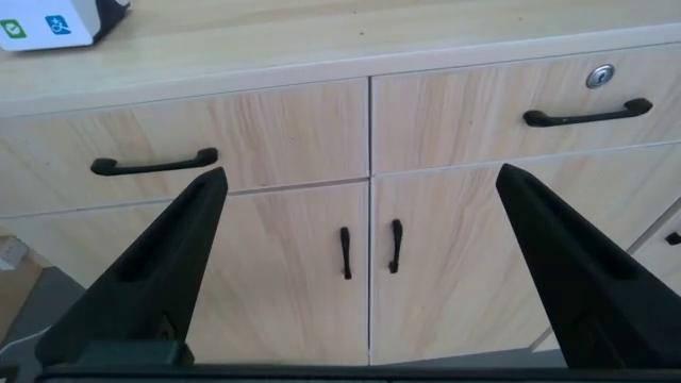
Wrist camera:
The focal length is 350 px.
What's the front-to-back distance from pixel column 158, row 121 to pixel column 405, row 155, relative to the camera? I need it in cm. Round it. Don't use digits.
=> eight centimetres
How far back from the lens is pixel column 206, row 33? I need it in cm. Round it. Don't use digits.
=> thirty-seven centimetres
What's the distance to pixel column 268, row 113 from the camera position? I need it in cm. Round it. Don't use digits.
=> thirty-four centimetres
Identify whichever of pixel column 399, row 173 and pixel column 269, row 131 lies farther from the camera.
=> pixel column 399, row 173
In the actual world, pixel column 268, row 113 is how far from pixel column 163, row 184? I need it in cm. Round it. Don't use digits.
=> sixteen centimetres
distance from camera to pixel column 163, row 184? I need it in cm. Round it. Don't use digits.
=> forty centimetres
